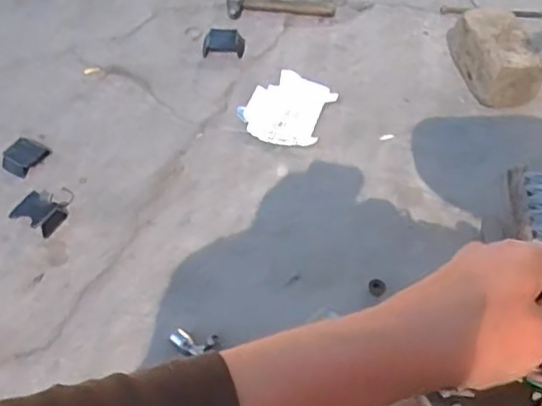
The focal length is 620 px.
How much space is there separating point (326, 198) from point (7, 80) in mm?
719

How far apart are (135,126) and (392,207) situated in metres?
0.508

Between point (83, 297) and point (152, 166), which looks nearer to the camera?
point (83, 297)

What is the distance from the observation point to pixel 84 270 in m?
1.003

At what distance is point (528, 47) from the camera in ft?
3.800

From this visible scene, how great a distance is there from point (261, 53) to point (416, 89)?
338 mm

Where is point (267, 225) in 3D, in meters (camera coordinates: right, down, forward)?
(-0.006, 0.038, 1.063)

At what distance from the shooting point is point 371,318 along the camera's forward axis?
0.264 meters

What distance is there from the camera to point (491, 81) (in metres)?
1.154

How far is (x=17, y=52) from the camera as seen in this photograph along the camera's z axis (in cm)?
133.2

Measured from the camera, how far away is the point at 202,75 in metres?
1.296

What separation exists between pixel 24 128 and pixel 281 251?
0.568m

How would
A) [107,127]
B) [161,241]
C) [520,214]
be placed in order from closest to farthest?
1. [520,214]
2. [161,241]
3. [107,127]

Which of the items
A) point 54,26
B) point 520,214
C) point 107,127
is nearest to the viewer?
point 520,214

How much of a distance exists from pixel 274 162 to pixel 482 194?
0.366m

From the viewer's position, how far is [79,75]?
1291 mm

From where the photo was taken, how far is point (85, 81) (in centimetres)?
128.2

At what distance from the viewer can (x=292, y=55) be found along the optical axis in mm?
1322

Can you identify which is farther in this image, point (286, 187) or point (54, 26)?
point (54, 26)

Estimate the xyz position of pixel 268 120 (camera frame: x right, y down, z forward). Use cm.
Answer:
(-0.5, -15.7, 119.2)

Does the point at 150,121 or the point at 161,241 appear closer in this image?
the point at 161,241

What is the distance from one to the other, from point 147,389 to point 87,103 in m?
1.092

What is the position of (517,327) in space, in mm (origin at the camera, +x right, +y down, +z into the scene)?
(108, 55, 274)
